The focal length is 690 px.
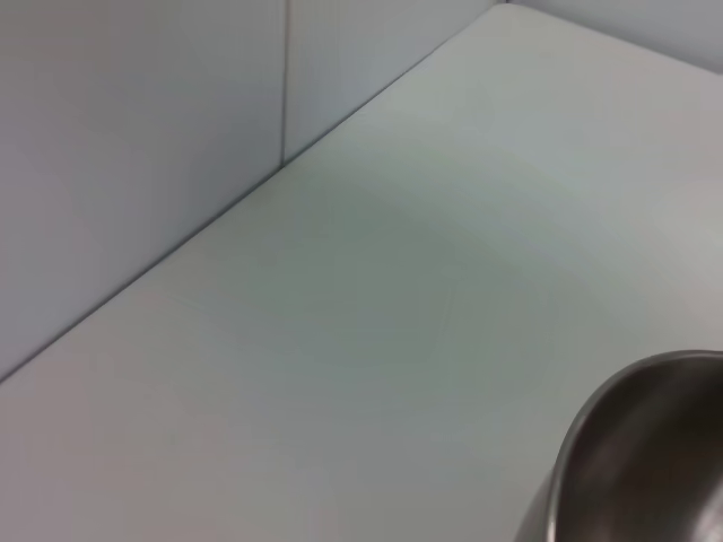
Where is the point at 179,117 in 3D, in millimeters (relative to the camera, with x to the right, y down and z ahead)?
(-96, -86, 380)

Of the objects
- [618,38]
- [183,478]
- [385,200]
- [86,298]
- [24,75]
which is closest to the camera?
[24,75]

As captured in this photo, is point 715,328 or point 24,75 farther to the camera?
point 715,328

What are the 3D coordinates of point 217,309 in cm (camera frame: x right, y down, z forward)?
(-8.0, 2.1, 40.4)

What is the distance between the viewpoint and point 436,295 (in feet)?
1.40

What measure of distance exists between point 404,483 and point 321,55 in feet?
0.97

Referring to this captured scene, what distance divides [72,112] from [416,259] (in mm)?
223

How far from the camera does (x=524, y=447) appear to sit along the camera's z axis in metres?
0.36

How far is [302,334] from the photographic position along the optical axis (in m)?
0.40

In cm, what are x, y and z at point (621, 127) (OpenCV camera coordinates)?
(22.4, -12.3, 58.0)

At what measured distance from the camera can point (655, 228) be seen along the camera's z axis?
489 millimetres

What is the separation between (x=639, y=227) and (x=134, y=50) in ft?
1.16

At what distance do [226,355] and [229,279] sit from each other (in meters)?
0.06

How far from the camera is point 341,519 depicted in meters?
0.32

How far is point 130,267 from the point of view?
0.41m

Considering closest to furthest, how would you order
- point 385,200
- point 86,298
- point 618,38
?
1. point 86,298
2. point 385,200
3. point 618,38

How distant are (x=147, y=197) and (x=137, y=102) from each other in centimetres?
6.1

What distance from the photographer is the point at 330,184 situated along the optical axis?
1.614ft

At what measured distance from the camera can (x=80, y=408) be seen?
352mm

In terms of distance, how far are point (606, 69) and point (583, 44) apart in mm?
46

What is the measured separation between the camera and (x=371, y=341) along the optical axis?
15.60 inches

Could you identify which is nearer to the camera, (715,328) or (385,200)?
(715,328)

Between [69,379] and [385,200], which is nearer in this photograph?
[69,379]
